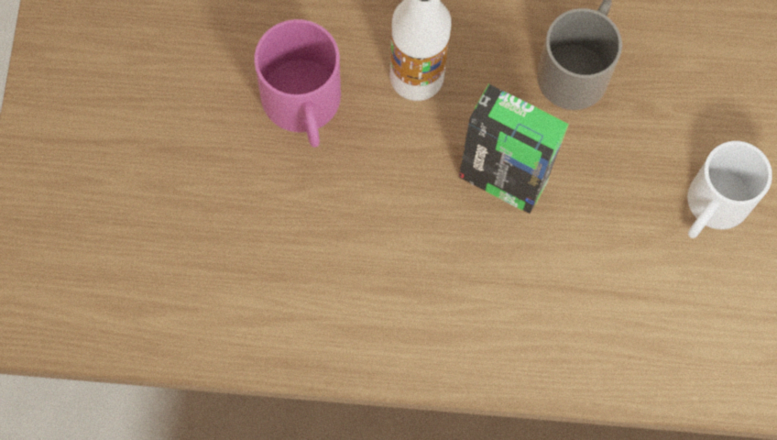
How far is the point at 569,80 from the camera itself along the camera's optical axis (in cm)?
154.9

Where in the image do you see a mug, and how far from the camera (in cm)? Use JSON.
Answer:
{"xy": [733, 181], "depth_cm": 159.4}

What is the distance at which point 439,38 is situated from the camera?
4.875ft

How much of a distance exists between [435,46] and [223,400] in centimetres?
88.4

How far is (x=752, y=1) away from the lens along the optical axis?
1.67 metres

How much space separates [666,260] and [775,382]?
170 millimetres

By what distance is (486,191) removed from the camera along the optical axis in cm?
158.6

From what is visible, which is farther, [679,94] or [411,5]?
[679,94]

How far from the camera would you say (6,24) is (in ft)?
7.80

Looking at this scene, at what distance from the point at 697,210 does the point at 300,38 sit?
1.525 ft

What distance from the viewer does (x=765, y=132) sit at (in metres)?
1.62

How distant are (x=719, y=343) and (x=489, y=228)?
10.66 inches

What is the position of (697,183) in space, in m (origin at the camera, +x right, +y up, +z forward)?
(0.326, 0.038, 1.544)

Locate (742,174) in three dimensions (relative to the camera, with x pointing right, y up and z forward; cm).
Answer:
(38.3, 4.9, 158.2)

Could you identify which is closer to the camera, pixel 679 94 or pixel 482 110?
pixel 482 110

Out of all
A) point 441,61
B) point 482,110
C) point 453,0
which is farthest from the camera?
point 453,0

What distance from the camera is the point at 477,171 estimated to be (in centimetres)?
154.8

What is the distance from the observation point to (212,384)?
4.988 ft
